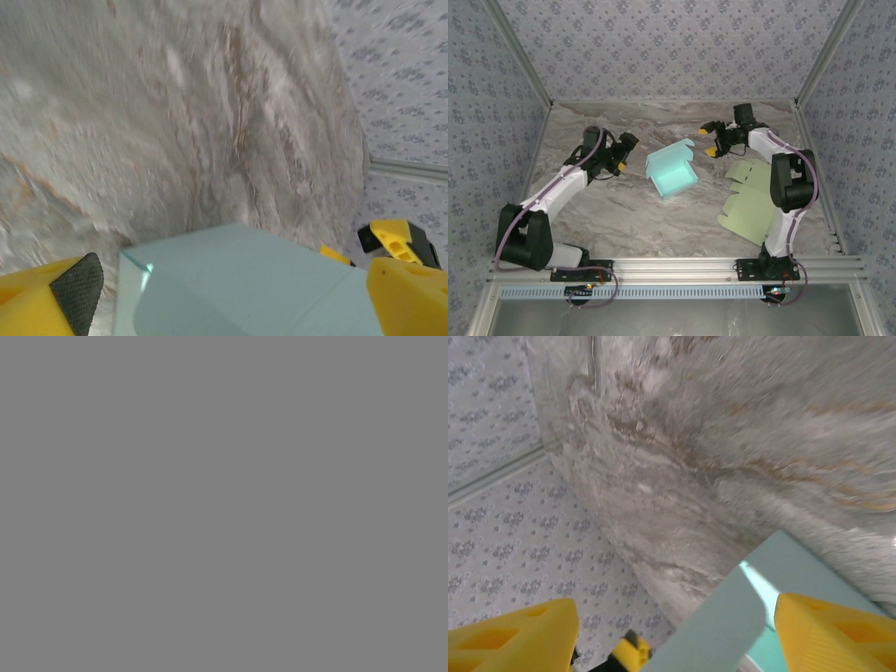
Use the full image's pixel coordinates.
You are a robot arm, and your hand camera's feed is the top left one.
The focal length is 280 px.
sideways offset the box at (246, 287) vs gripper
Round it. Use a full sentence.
In the left-right direction, the box at (246, 287) is displaced from the claw by 0.01 m right.
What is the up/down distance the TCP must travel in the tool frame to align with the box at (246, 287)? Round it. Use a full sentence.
Relative to where the jaws point in the wrist view, the box at (246, 287) is 0.08 m down.
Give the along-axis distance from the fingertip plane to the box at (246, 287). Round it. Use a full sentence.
The box at (246, 287) lies ahead of the gripper tips, along the gripper axis, by 0.07 m.
